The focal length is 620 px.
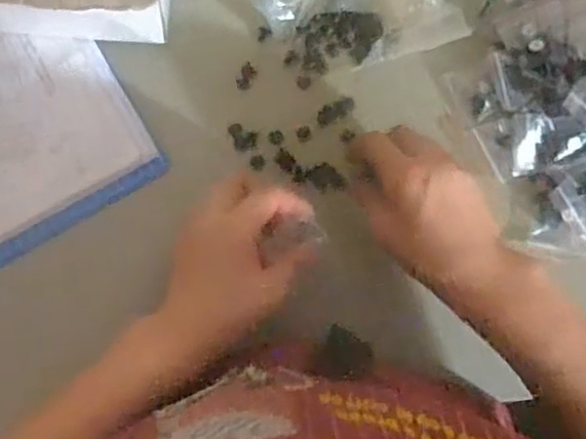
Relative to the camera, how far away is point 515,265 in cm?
42.0

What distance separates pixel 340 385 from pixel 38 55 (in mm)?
361

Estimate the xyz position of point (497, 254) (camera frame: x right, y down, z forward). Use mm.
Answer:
(128, 22, 422)

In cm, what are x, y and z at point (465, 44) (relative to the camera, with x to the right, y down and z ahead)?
(14.1, -14.8, 54.0)

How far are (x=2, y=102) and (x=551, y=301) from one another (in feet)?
1.408

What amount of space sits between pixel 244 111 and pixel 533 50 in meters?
0.236

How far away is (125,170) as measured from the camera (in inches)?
19.24

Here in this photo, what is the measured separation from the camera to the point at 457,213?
1.409ft

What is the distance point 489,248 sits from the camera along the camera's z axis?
42.3 cm

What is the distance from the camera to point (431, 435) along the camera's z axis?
0.301 m

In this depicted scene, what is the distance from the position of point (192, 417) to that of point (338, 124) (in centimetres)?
30.0

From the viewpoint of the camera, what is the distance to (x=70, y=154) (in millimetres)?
481

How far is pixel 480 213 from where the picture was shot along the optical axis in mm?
437

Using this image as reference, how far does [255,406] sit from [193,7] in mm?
354

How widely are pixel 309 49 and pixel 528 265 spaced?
0.243 m

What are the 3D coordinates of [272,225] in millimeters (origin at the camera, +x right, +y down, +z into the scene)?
(-17, 3, 437)

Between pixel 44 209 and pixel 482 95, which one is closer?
pixel 44 209

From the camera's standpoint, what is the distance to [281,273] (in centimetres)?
43.2

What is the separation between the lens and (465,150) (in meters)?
0.533
